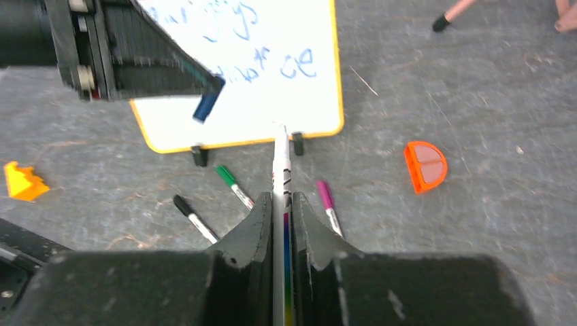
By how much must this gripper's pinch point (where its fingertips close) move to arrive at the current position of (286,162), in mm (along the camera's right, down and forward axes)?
(1, -18, 9)

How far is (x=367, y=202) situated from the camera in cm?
39.6

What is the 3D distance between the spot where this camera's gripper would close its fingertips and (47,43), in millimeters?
168

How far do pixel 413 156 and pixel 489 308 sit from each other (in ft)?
1.223

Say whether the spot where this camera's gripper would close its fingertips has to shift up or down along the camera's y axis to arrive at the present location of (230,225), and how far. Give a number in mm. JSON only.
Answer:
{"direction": "down", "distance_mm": 70}

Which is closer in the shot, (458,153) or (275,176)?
(275,176)

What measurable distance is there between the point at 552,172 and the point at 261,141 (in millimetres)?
379

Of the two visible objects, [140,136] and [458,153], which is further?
[140,136]

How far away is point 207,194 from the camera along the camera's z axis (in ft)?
1.449

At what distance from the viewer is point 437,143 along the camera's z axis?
1.329 feet

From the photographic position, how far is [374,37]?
479 millimetres

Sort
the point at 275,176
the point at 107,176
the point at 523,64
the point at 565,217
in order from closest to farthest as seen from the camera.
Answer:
the point at 275,176 → the point at 565,217 → the point at 523,64 → the point at 107,176

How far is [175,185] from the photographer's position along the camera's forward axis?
457 mm

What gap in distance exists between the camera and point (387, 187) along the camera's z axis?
1.306 ft

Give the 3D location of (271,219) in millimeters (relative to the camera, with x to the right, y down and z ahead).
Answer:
(-6, 21, 109)

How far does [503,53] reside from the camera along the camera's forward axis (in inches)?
16.94

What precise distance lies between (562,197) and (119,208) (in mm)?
612

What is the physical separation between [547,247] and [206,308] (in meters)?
0.451

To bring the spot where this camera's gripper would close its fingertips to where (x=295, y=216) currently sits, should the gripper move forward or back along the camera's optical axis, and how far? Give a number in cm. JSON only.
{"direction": "back", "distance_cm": 4.2}

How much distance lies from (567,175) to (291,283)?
43.6 cm

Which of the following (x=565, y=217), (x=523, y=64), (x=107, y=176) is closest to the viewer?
(x=565, y=217)

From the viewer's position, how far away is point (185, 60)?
0.222m

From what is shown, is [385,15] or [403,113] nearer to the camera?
[403,113]

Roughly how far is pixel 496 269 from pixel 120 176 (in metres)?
0.537

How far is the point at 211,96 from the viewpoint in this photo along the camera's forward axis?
0.240m

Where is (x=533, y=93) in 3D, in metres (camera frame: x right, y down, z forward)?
(0.342, -0.099, 0.404)

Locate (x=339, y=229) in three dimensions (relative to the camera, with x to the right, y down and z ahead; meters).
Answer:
(0.069, 0.086, 0.386)
